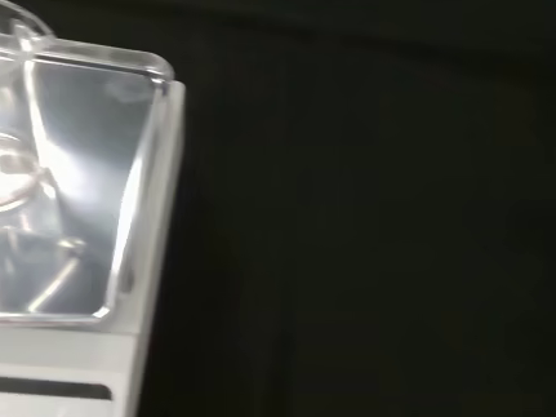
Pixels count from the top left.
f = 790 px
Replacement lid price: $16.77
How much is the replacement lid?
The replacement lid costs $16.77.
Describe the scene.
A pale device with a shiny, clear-looking cover sits at the left edge, partly out of frame. The rest of the view is a dark, nearly black area with little visible detail. The picture is somewhat blurry.
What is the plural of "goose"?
The plural of "goose" is "geese".
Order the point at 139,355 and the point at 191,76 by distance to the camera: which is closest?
point at 139,355
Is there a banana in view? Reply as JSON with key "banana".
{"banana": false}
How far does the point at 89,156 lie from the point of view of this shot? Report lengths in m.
0.37
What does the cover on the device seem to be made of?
It seems to be made of clear plastic.
